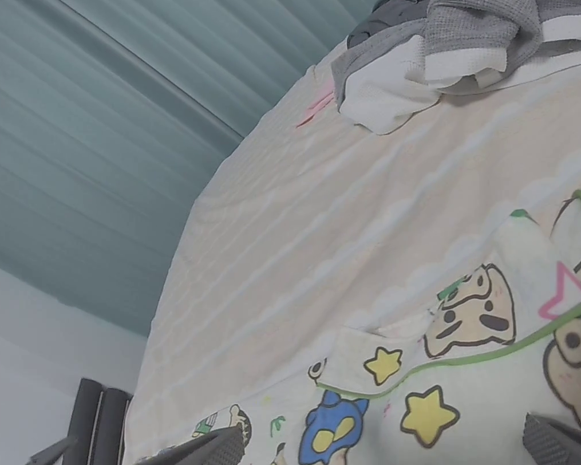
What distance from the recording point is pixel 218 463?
0.243ft

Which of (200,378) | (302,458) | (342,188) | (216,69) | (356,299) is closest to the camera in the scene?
(302,458)

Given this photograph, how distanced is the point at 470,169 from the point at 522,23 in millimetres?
128

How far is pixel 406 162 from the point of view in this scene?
0.825ft

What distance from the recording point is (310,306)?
250mm

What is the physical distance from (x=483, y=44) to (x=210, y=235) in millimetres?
652

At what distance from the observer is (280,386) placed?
0.710 feet

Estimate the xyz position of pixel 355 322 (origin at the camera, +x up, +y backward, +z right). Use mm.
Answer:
(-61, -194, 43)

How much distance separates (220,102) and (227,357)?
1341mm

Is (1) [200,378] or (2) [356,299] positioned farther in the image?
(1) [200,378]

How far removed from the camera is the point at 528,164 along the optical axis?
0.471 ft

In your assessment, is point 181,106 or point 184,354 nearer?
point 184,354

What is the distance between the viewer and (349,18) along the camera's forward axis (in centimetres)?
123.2

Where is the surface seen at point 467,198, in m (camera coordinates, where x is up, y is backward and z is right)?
(0.025, -0.170, 0.112)

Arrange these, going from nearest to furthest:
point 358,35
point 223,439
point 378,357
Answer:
point 223,439 < point 378,357 < point 358,35

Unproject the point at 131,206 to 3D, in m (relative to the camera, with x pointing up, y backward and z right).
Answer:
(0.165, -1.681, -0.910)

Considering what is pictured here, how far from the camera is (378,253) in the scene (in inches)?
8.43

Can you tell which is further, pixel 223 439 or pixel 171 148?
pixel 171 148

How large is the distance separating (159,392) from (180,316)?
160 mm

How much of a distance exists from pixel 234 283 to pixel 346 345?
0.935 feet

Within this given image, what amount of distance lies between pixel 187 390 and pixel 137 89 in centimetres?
144.0

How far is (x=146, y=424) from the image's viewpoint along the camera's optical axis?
48.4 centimetres

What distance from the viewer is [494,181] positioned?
0.159 meters
